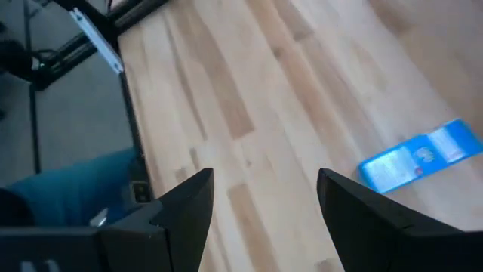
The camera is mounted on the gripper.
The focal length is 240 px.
How far ahead of your fingertips is the blue cereal box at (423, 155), counting only the way the gripper faces (cm)? No need to be exact.
15
Lateral shift needed to align the end effector with the blue cereal box (cm)? No need to be exact.
19 right
